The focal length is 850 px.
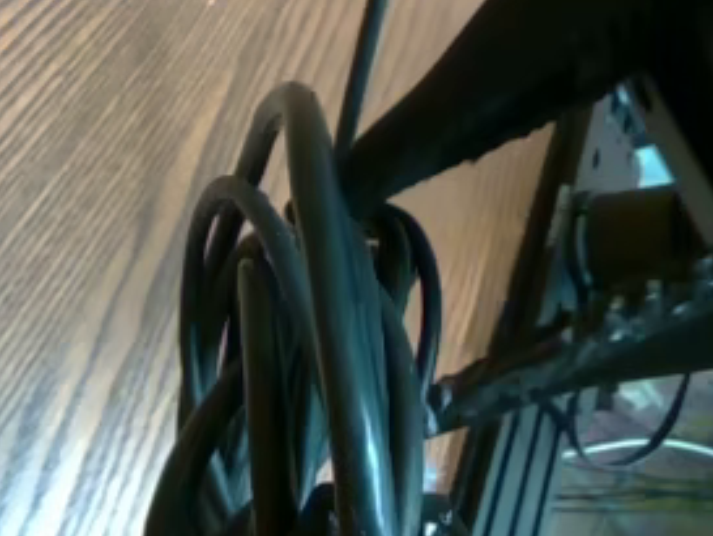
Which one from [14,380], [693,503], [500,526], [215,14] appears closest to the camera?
[14,380]

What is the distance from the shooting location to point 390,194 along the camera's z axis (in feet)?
0.458

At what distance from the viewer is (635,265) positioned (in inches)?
17.05

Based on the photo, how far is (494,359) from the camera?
136 millimetres

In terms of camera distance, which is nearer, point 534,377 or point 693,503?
point 534,377

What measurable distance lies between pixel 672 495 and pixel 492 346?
107.6 centimetres

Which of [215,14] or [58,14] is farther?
[215,14]

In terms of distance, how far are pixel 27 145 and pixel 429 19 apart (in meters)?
0.240

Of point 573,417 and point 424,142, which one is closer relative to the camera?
point 424,142

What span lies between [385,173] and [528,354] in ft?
0.119

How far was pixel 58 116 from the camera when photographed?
0.903 ft

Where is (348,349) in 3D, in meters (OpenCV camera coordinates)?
(-0.001, 0.008, 0.090)

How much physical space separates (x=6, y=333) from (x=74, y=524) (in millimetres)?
62

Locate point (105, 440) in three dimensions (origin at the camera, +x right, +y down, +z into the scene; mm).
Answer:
(-79, 55, 277)

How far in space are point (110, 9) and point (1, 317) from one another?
112 mm

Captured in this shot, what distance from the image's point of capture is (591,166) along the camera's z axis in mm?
503

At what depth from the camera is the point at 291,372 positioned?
0.353ft

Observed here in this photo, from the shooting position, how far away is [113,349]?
0.925 feet

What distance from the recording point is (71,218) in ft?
0.903

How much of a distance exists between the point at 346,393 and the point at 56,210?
208mm

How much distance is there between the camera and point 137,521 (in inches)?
11.10

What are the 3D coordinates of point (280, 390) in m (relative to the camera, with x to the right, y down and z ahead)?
(-0.009, 0.015, 0.107)

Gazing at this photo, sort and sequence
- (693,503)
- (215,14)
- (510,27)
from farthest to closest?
(693,503) > (215,14) > (510,27)
